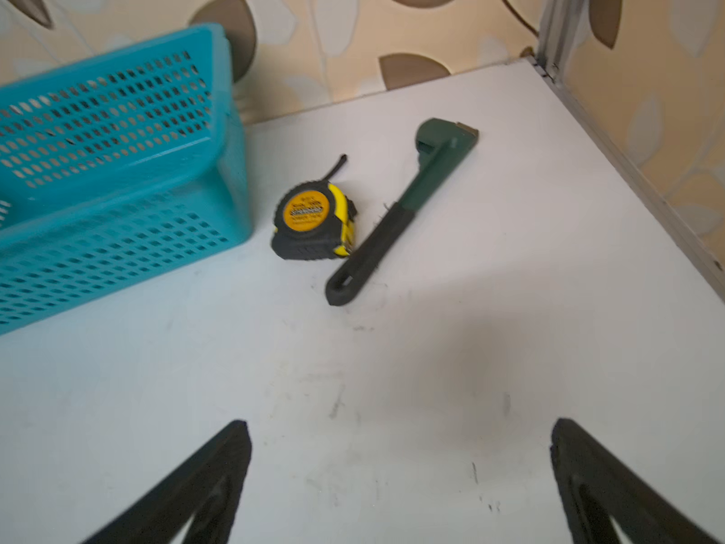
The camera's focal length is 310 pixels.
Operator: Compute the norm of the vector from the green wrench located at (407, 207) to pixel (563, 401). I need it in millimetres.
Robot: 186 mm.
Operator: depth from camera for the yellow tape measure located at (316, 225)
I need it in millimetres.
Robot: 264 mm.
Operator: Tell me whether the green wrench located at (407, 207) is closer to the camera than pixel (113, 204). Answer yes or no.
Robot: No.
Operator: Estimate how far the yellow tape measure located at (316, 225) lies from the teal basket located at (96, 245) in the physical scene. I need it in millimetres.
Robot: 163 mm.
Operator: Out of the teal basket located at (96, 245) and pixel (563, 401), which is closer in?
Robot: Pixel (563, 401).
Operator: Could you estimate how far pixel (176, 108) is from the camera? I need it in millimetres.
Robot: 400 mm.
